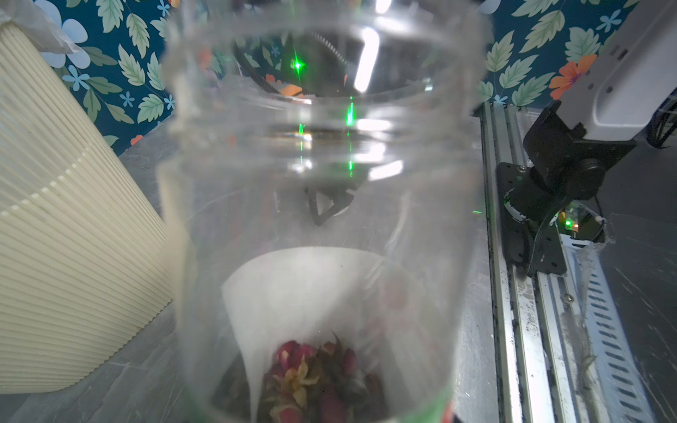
Pixel (588,31) lies at roughly 445 mm from the camera.
Pixel (480,352) lies at roughly 277 mm from the camera.
Pixel (556,241) lies at roughly 342 mm from the camera.
